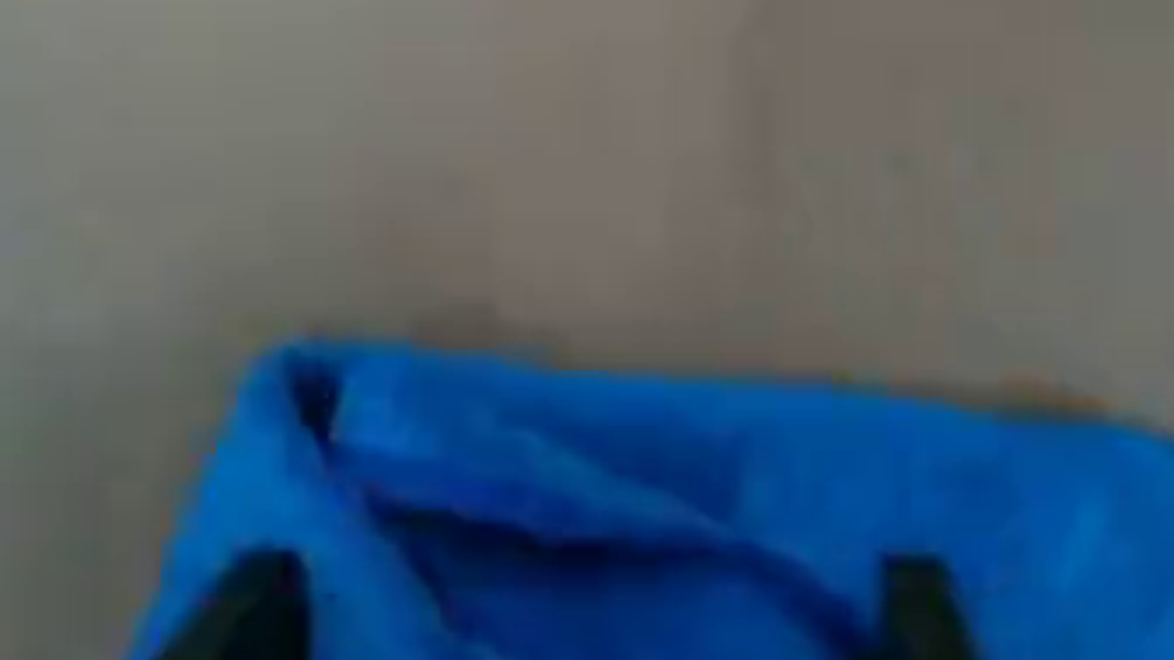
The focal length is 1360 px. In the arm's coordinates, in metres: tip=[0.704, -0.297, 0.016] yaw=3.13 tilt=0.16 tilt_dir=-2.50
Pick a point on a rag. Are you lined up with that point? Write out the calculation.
Rag: pixel (700, 654)
Spot straight below the gripper: (598, 605)
Error right in the image ≈ 0.011 m
Error up in the image ≈ -0.006 m
Image right, in the arm's axes = (cos(yaw), sin(yaw)) = (cos(3.13), sin(3.13)) = (-1.000, 0.012)
Image up, in the arm's axes = (-sin(yaw), cos(yaw)) = (-0.012, -1.000)
Move = error right × image right + error up × image up = 0.011 × (-1.000, 0.012) + (-0.006) × (-0.012, -1.000) = (-0.011, 0.006) m
New position = tip + move = (0.704, -0.297) + (-0.011, 0.006) = (0.693, -0.291) m
Distance to move = √((-0.011)² + 0.006²) = 0.013 m
Lined up (within 0.02 m)? 0.013 < 0.02, so yes
